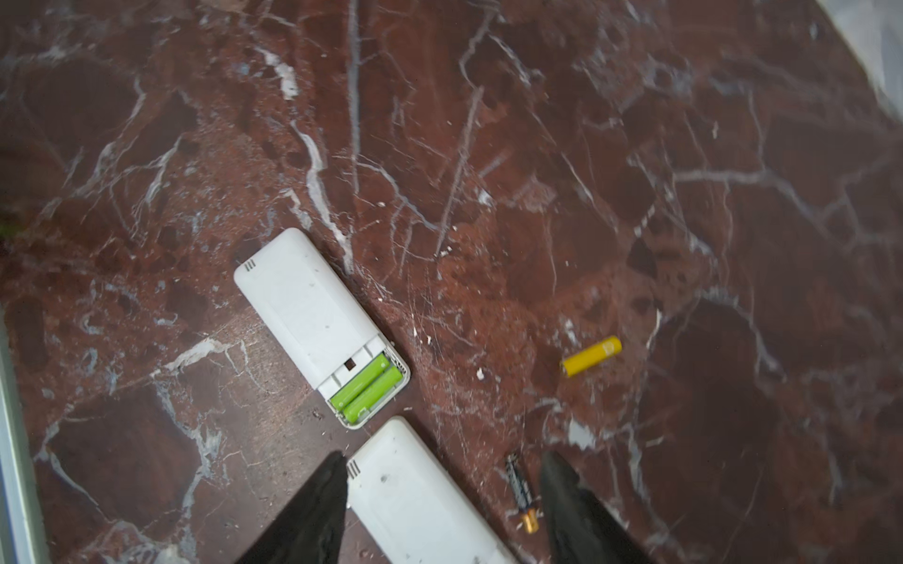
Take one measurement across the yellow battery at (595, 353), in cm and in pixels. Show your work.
Actual size ≈ 4.5 cm
Edge pixels: (563, 370), (620, 341)
Size in pixels = √((620 - 563)² + (370 - 341)²) = 64 px
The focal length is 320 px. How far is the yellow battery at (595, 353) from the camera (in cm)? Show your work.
Depth = focal length × actual size / size in pixels = 320 × 4.5 / 64 = 22.5 cm
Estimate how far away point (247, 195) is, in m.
0.24
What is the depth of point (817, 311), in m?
0.24
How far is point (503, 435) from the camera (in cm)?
21.7
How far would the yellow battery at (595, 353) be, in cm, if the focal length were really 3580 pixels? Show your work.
Depth = focal length × actual size / size in pixels = 3580 × 4.5 / 64 = 251.7 cm
